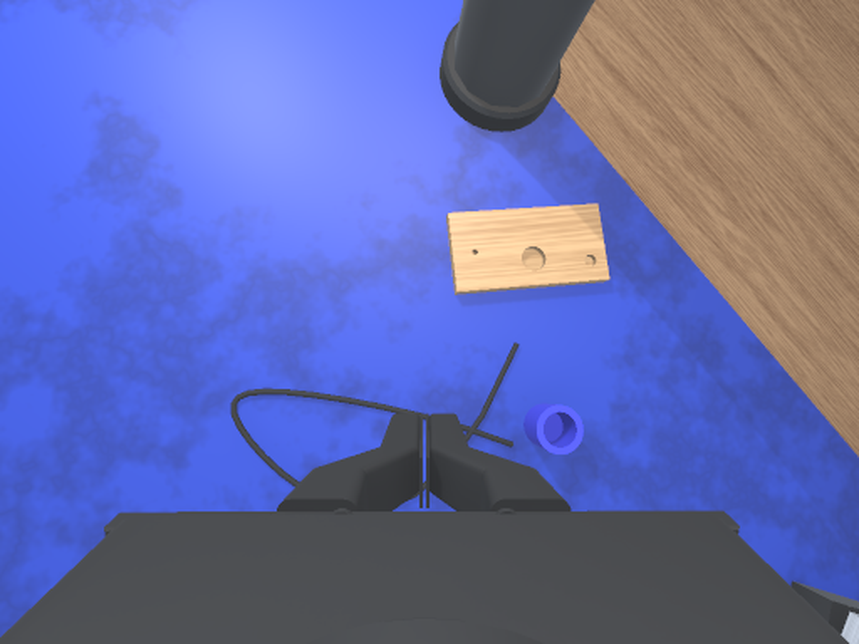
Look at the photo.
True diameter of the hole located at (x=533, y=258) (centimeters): 1.8
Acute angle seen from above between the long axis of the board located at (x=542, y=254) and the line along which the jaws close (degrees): 6
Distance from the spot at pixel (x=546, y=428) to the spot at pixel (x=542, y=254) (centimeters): 12.5
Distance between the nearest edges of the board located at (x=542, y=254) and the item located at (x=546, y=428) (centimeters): 8.4
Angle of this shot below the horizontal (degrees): 81
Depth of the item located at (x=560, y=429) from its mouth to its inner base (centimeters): 2.1
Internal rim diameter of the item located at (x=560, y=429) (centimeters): 2.3
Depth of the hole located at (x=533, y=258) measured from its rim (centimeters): 0.6
